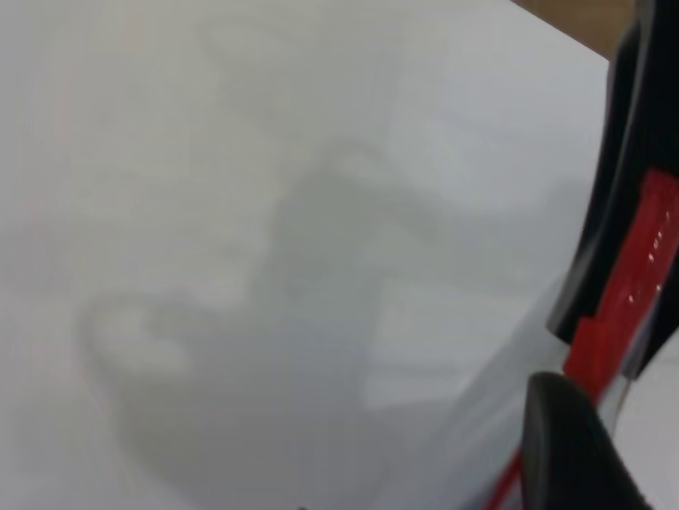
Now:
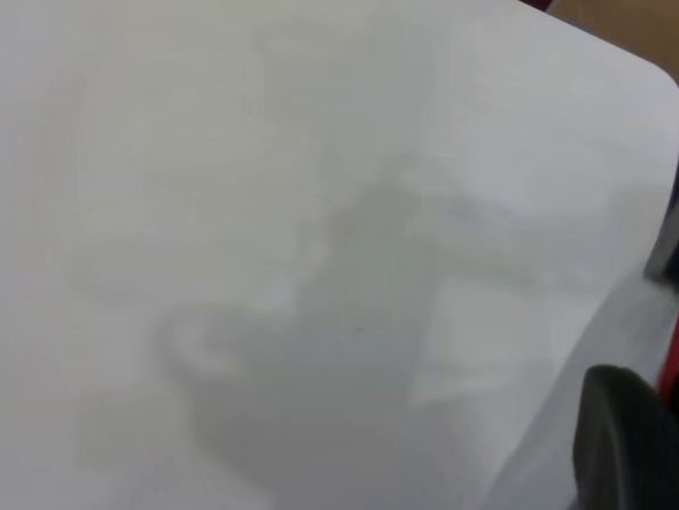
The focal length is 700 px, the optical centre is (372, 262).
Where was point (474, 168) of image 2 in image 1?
[407, 153]
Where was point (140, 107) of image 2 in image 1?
[54, 58]
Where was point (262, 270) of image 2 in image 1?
[176, 237]
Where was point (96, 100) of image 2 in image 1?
[6, 46]
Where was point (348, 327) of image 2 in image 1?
[266, 303]
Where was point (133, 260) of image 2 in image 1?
[32, 216]
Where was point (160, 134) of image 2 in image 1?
[73, 88]
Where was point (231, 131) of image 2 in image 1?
[152, 92]
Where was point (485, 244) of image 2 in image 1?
[415, 228]
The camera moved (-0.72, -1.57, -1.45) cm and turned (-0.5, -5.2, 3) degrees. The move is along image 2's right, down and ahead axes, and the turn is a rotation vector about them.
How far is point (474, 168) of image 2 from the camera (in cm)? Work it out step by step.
In image 1: (407, 153)
Lens distortion: small
Corrected for the turn = (407, 153) rotated by (0.5, 5.2, -3) degrees = (465, 142)
Disparity in y = 142 − 168 = -26 px
Pixels from centre = 142 − 262 = -120 px
Depth = (focal length × move down − pixels from centre × move ahead) / disparity = (700 × (-1.57) − (-120) × (-1.45)) / (-26) = (-1099 − 174) / (-26) = -1273 / (-26) = 49.0 cm
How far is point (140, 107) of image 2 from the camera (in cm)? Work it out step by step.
In image 1: (54, 58)
Lens distortion: small
Corrected for the turn = (54, 58) rotated by (0.5, 5.2, -3) degrees = (117, 74)
Disparity in y = 74 − 107 = -33 px
Pixels from centre = 74 − 262 = -188 px
Depth = (focal length × move down − pixels from centre × move ahead) / disparity = (700 × (-1.57) − (-188) × (-1.45)) / (-33) = (-1099 − 272.6) / (-33) = -1371.6 / (-33) = 41.6 cm
